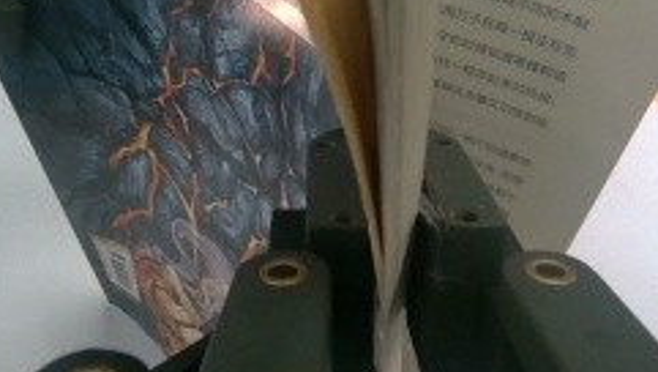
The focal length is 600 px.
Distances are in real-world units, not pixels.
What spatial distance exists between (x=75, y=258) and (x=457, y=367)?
0.946 feet

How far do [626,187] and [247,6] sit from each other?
12.73 inches

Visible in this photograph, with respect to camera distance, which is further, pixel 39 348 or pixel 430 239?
pixel 39 348

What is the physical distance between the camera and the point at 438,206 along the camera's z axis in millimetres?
79

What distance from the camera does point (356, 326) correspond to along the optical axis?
0.264ft

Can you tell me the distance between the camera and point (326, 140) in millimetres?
109

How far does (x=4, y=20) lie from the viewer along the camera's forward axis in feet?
0.543

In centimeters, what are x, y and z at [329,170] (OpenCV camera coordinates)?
(0.0, -0.2, 9.4)

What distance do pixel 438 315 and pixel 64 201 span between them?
0.211 metres

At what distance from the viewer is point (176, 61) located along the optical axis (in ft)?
0.473

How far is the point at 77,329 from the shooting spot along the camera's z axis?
0.974 feet

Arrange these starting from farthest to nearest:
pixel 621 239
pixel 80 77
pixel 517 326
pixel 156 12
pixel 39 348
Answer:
pixel 621 239 > pixel 39 348 > pixel 80 77 > pixel 156 12 > pixel 517 326

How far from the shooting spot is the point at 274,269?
0.073 m

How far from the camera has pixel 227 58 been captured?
133 millimetres

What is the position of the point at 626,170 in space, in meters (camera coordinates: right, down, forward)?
(0.191, -0.010, 0.380)

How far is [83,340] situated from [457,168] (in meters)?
0.257

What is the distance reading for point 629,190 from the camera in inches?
14.58

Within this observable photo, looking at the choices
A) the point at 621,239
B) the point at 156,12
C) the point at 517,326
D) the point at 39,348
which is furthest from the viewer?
the point at 621,239

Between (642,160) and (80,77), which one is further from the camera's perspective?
(642,160)

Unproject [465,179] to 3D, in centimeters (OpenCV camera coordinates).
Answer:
(2.0, -0.1, 8.7)

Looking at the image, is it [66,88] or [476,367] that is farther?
[66,88]

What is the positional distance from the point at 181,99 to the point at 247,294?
0.307 feet

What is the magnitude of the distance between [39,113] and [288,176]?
11.8cm
